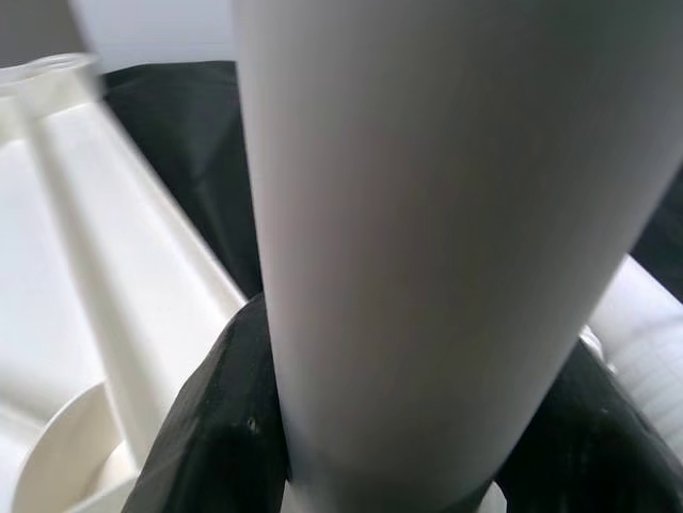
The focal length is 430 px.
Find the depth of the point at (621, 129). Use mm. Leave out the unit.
42
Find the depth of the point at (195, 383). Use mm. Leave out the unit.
62
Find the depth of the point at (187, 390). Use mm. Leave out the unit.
62
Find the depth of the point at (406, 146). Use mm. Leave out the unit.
41
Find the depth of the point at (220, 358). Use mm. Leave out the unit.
64
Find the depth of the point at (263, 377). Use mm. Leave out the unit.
60
